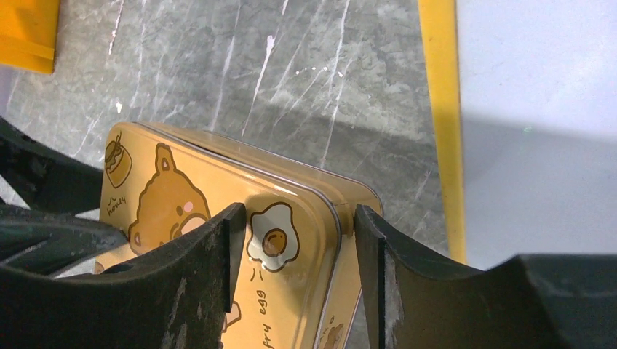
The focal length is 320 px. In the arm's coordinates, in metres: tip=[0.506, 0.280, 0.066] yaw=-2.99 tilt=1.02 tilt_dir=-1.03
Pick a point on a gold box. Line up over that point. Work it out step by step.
Gold box: at (180, 171)
Spot straight below the gripper: (302, 212)
Offset right in the image ~ -0.073 m
Offset up in the image ~ 0.020 m
Image right, in the arm's axes = (cos(yaw), sin(yaw)) = (cos(-2.99), sin(-2.99)) = (-0.989, -0.151)
Image up, in the arm's axes = (-sin(yaw), cos(yaw)) = (0.151, -0.989)
Move = offset right * image right + offset up * image up = -0.073 * (-0.989, -0.151) + 0.020 * (0.151, -0.989) = (0.075, -0.009) m
Goal = tip + move = (0.506, 0.280) + (0.075, -0.009) = (0.581, 0.271) m
Length of the move = sqrt(0.075**2 + (-0.009)**2) = 0.076 m
Lined up before moving (within 0.02 m)? 0.076 >= 0.02, so no
